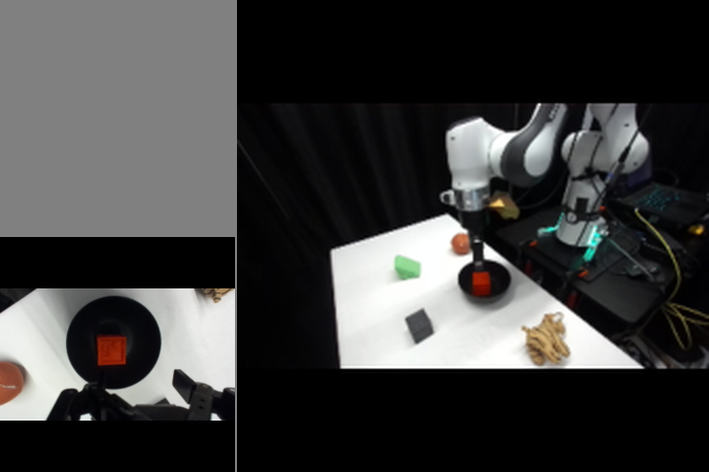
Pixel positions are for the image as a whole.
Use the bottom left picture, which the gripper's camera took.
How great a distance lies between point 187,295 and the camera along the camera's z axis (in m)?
0.278

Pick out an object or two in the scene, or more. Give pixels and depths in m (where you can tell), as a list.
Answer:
- black bowl (84, 326): 0.258 m
- red cube (111, 351)
- reddish-brown ball (10, 383): 0.249 m

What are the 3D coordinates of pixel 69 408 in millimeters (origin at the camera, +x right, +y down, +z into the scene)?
(-33, 36, 86)

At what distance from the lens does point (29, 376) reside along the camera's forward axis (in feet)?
0.990

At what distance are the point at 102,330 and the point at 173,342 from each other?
17.1 cm

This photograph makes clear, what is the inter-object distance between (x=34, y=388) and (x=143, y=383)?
0.887 feet

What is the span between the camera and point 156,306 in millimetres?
280

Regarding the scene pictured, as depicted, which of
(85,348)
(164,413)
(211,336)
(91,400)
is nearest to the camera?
(164,413)

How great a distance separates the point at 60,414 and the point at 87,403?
0.026m

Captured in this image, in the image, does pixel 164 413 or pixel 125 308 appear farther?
pixel 125 308

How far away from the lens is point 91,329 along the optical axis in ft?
0.914

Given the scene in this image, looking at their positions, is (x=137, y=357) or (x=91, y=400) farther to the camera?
(x=137, y=357)

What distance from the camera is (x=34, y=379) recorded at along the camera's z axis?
0.304m

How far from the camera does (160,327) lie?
0.960 feet

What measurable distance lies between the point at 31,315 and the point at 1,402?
184mm

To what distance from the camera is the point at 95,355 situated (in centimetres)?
29.4

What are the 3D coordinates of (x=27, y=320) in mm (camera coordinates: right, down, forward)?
(-191, -76, 269)

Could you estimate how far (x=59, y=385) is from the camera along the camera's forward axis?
1.025 feet
